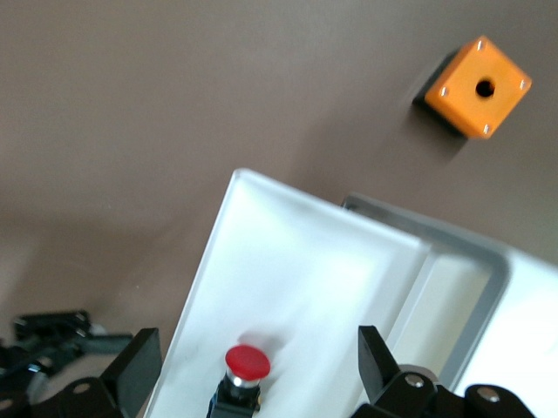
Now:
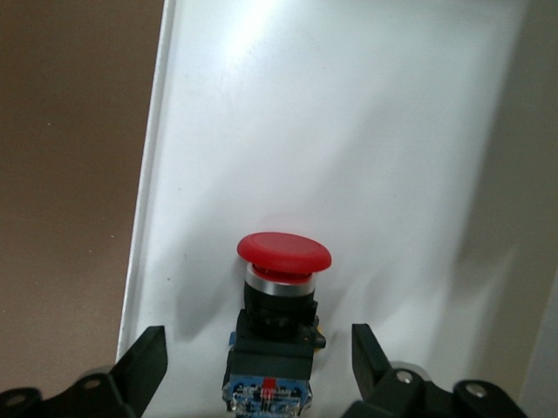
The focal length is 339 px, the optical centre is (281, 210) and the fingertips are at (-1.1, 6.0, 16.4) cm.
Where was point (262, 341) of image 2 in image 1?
[229, 404]
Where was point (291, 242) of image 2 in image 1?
[252, 355]
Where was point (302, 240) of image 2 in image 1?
[258, 353]
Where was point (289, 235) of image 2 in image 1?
[253, 349]
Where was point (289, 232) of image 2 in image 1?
[252, 346]
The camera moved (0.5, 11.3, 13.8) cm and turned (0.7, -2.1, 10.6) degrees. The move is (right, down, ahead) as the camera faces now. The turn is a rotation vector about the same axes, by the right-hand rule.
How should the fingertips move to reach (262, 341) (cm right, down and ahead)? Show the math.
Same point in image 1: (229, 404)
Lens distortion: small
With the camera's turn undone = (229, 404) rotated by (-0.7, 2.1, -10.6) degrees = (278, 414)
Disparity in y = 414 - 341 = 73 px
Pixels from centre = 414 - 210 = 204 px
Depth = (focal length * move down - pixels from centre * move ahead) / disparity = (339 * 11.3 - 204 * 13.8) / 73 = (3830.7 - 2815.2) / 73 = 1015.5 / 73 = 13.9 cm
Right of the camera = (x - centre x) * depth / focal length = (262 - 281) * 13.9 / 339 = -0.8 cm
Down from the camera = (y - centre y) * depth / focal length = (341 - 210) * 13.9 / 339 = 5.4 cm
From the fingertips = (right, down, depth) - fingertips = (-0.8, 5.4, 13.9) - (-1.1, 6.0, 16.4) = (0.3, -0.6, -2.5) cm
Between the fingers? yes
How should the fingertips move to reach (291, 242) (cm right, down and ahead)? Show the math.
Same point in image 1: (252, 355)
Lens distortion: small
With the camera's turn undone = (252, 355) rotated by (-0.7, 2.1, -10.6) degrees = (292, 361)
Disparity in y = 361 - 242 = 119 px
Pixels from centre = 361 - 210 = 151 px
Depth = (focal length * move down - pixels from centre * move ahead) / disparity = (339 * 11.3 - 151 * 13.8) / 119 = (3830.7 - 2083.8) / 119 = 1746.9 / 119 = 14.7 cm
Right of the camera = (x - centre x) * depth / focal length = (291 - 281) * 14.7 / 339 = 0.4 cm
Down from the camera = (y - centre y) * depth / focal length = (242 - 210) * 14.7 / 339 = 1.4 cm
From the fingertips = (right, down, depth) - fingertips = (0.4, 1.4, 14.7) - (-1.1, 6.0, 16.4) = (1.5, -4.6, -1.7) cm
Between the fingers? no
